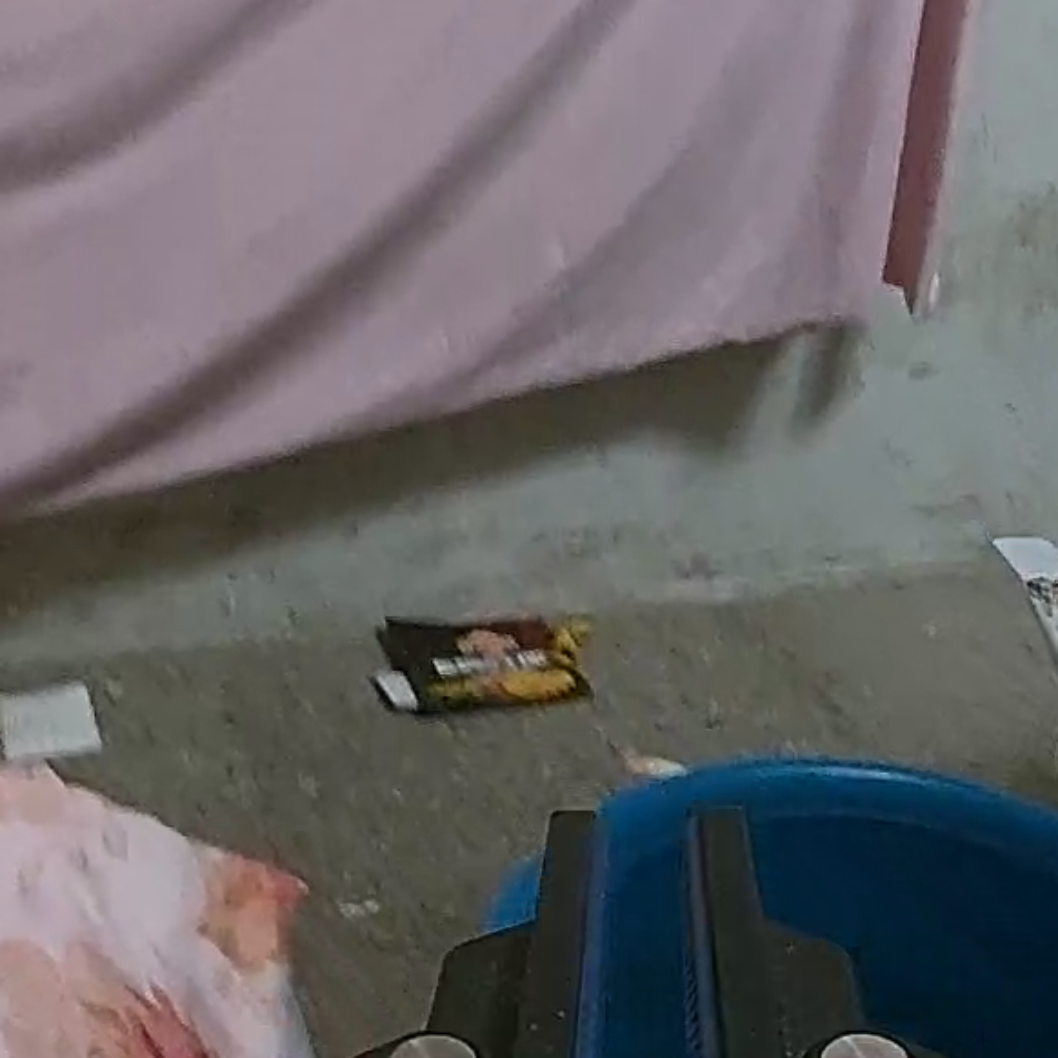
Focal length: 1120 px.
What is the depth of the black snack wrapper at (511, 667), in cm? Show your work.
True size ≈ 22.0 cm
Endpoints: (380, 669), (582, 666)
Size in the image = √((582 − 380)² + (669 − 666)²) = 202 px
Distance from the camera = focal length × true size / size in the image = 1120 × 22.0 / 202 = 122.0 cm
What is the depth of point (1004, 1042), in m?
0.381
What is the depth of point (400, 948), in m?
0.849
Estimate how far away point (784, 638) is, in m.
1.348
